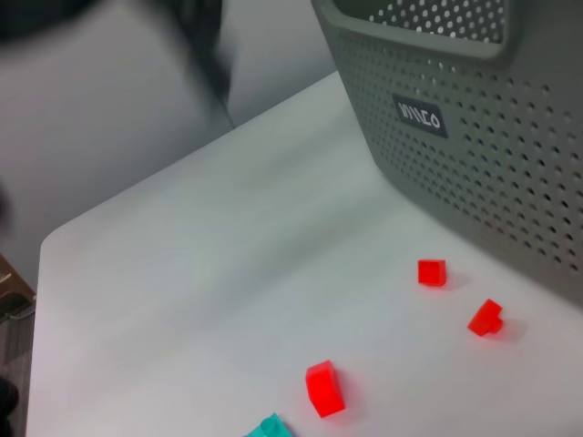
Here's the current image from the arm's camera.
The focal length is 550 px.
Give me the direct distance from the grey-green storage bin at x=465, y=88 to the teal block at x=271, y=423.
My estimate is 8.3 inches.

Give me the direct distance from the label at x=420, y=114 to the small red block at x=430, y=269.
My estimate is 4.0 inches.

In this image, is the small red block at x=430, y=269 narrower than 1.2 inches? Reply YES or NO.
YES

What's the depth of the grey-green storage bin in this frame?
Around 10.9 inches.

